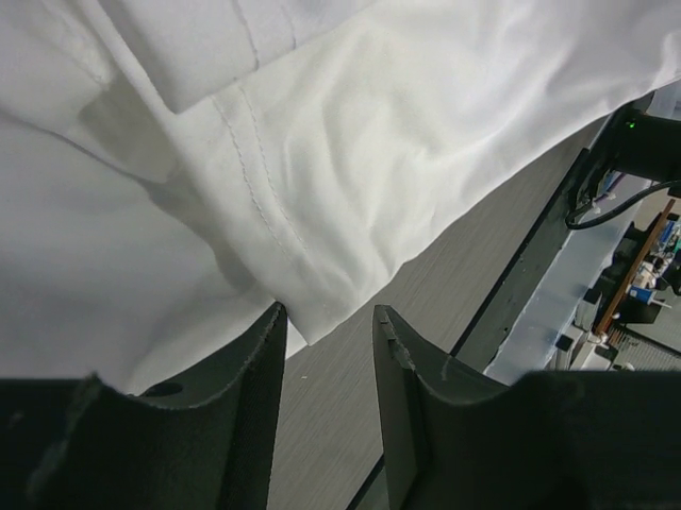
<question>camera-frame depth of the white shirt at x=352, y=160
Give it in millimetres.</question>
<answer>138</answer>
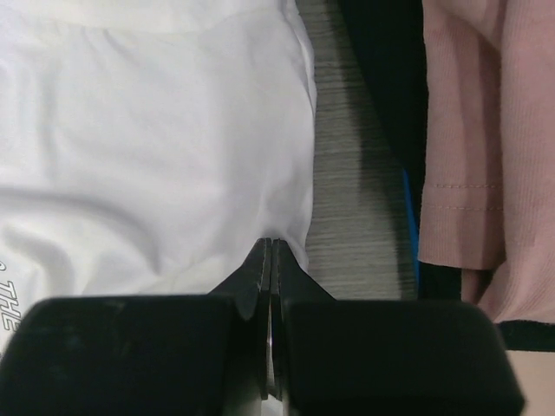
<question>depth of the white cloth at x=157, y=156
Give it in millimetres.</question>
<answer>156</answer>
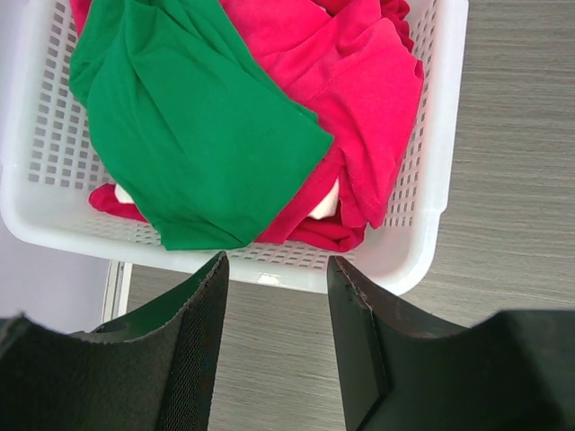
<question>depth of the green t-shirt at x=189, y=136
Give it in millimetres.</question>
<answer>262</answer>
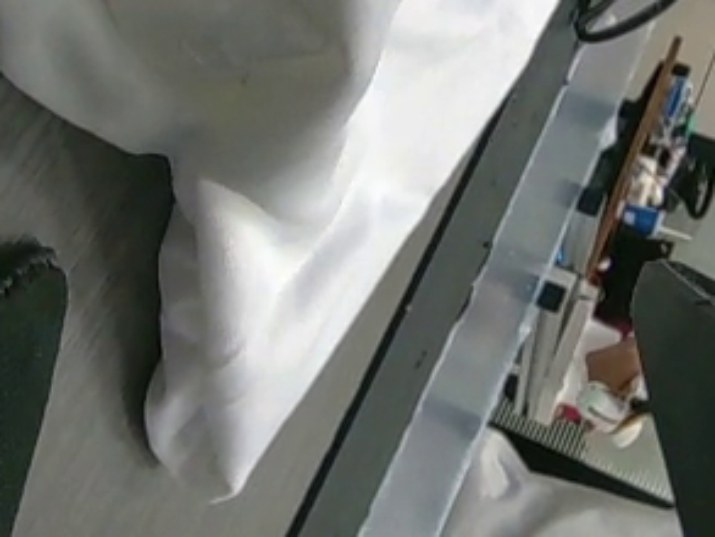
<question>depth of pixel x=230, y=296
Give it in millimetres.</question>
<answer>166</answer>
